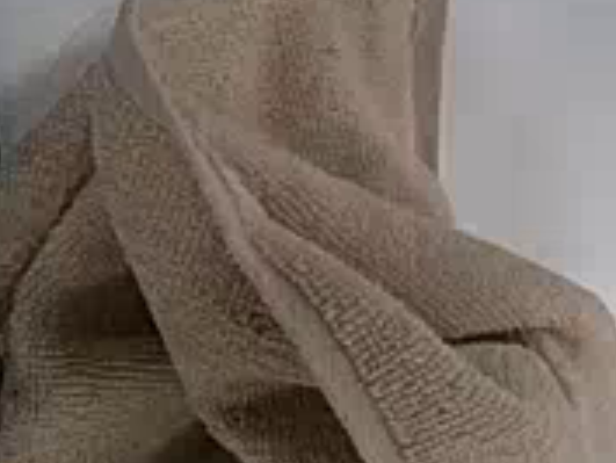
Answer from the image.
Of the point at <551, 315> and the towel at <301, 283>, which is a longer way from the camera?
The point at <551, 315> lies farther out.
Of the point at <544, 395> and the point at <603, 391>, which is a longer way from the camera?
The point at <603, 391> lies farther out.
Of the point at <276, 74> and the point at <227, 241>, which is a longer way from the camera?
The point at <276, 74> lies farther out.
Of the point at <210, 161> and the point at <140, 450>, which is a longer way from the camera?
The point at <140, 450> lies farther out.
